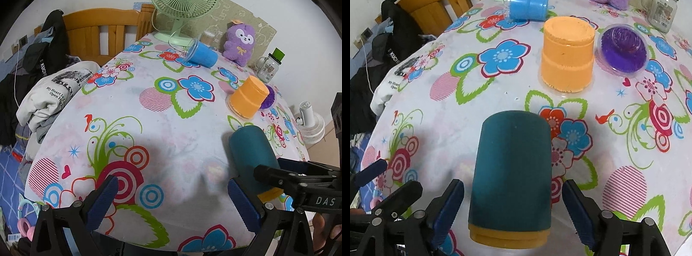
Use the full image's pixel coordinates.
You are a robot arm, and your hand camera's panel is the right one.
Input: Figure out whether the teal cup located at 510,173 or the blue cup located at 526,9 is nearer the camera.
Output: The teal cup
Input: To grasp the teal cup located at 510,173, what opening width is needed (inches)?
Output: 2.4 in
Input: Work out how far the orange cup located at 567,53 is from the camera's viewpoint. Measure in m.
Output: 0.132 m
